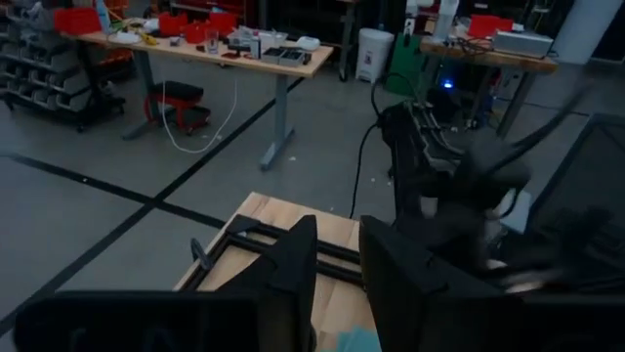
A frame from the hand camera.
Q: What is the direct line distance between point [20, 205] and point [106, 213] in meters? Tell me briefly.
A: approx 0.54 m
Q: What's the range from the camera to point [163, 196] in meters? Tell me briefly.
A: 2.20 m from the camera.
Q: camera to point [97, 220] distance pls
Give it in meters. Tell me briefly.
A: Point [97, 220] sits about 1.95 m away.
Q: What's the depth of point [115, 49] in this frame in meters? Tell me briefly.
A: I'd estimate 3.16 m.
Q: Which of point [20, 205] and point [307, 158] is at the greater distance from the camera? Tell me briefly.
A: I think point [307, 158].
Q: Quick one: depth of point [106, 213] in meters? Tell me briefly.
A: Somewhere near 2.00 m.
